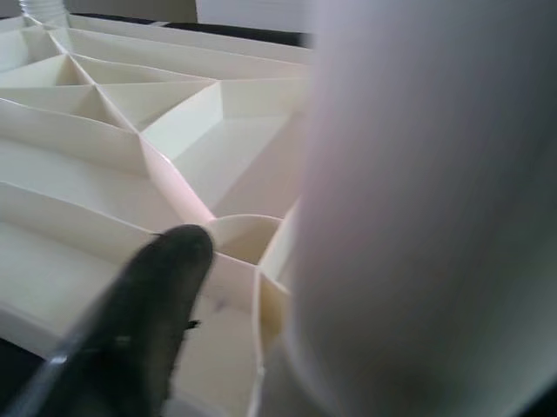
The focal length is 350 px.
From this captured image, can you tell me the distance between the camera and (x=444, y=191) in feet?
0.205

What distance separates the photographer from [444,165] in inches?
2.37

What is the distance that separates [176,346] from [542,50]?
92 mm

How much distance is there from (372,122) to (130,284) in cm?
5.7

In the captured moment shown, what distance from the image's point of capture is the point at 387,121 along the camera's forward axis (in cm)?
6.8

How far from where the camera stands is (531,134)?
54 mm

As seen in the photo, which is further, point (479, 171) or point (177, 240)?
point (177, 240)

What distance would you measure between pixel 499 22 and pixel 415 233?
0.046 meters

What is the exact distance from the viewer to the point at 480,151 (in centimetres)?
5.7

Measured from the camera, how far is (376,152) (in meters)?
0.071

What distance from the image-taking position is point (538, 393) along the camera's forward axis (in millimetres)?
66

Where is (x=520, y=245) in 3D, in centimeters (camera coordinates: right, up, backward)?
(5.5, -1.0, -7.9)

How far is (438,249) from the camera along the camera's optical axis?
7.2 centimetres

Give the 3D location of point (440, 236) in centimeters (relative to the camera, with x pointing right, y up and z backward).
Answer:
(3.2, -0.7, -7.0)

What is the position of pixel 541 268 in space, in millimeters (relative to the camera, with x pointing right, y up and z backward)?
(54, -14, -72)

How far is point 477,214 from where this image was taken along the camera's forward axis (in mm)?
65

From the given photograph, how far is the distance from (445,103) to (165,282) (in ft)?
0.203

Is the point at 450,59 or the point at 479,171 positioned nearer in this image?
the point at 479,171
